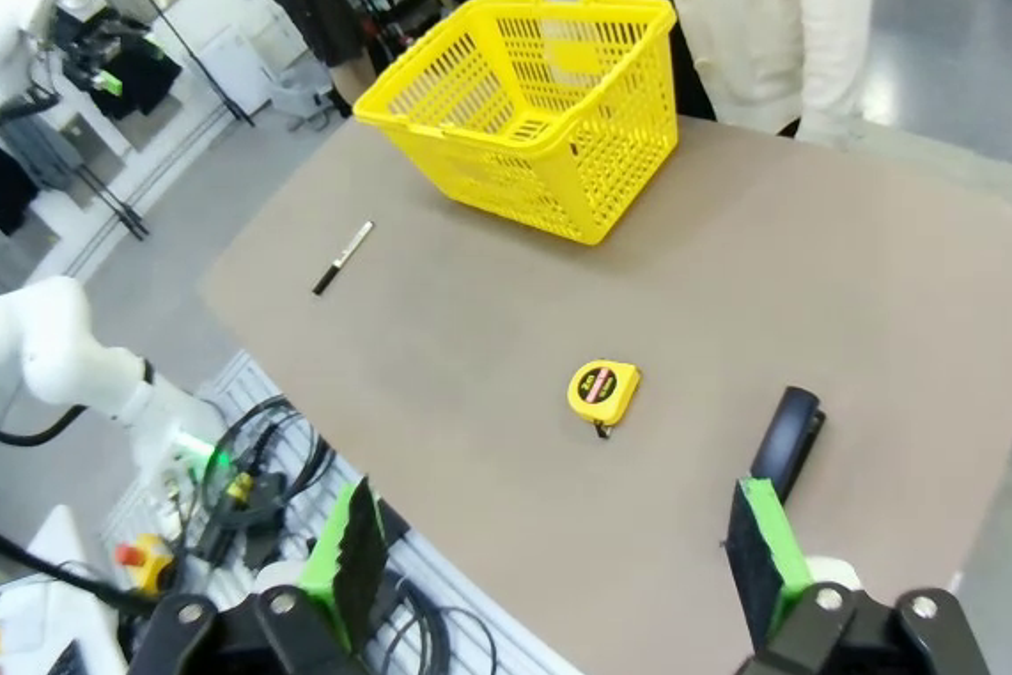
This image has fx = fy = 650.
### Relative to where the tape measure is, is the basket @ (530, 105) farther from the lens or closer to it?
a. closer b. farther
b.

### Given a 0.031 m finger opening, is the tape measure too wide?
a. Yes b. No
a.

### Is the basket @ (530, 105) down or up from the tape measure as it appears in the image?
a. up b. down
a.

